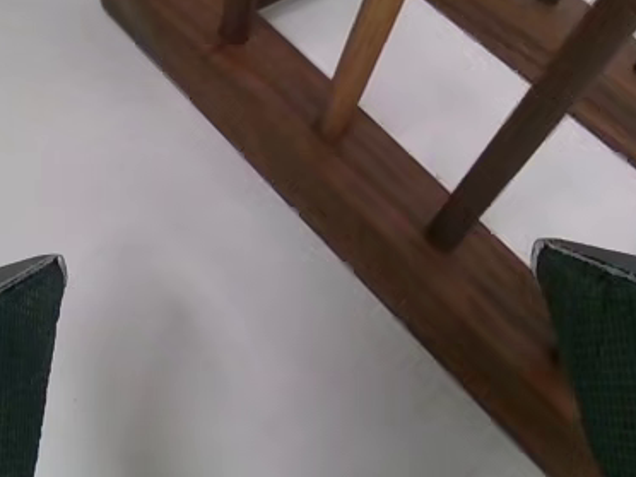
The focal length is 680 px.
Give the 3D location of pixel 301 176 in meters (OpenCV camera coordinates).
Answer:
(-0.004, -0.015, 0.170)

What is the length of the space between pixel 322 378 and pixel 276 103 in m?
0.070

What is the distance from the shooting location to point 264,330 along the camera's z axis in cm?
15.9

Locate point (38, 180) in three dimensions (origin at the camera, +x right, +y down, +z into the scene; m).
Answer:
(-0.071, -0.015, 0.164)

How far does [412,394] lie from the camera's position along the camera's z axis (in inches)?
6.33

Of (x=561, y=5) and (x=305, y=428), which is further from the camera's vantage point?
(x=561, y=5)

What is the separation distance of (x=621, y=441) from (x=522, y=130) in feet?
0.217

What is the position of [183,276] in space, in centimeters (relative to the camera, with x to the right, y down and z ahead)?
(-3.3, 0.9, 16.1)

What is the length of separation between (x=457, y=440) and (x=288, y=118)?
8.7 cm

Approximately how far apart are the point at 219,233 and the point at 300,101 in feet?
0.131

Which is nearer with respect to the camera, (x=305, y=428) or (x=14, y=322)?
(x=14, y=322)

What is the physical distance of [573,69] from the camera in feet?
0.393

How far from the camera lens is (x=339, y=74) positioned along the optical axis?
0.510 ft

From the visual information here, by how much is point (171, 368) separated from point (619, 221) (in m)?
0.141

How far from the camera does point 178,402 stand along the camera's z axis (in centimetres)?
14.3

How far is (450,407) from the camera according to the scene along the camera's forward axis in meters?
0.161

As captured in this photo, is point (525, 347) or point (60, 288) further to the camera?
point (525, 347)

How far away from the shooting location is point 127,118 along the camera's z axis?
0.608 ft

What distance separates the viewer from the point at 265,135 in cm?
17.3

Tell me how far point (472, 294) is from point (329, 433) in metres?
0.045

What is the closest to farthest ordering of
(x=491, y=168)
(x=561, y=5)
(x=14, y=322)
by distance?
(x=14, y=322)
(x=491, y=168)
(x=561, y=5)

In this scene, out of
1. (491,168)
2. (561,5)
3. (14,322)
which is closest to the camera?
(14,322)

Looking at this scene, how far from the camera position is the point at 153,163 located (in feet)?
0.587
